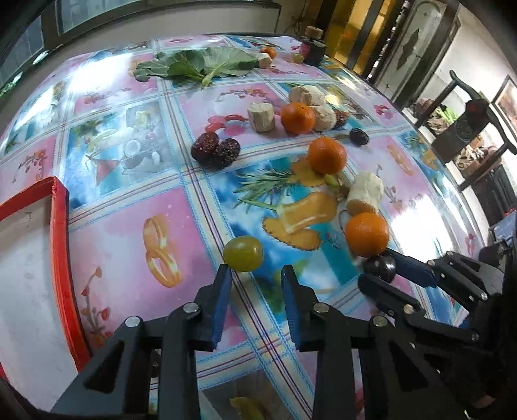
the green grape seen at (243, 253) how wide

Side to side, the width of the green grape seen at (243, 253) is about 2.5 cm.

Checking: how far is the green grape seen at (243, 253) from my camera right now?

The green grape seen at (243, 253) is at a depth of 11.4 cm.

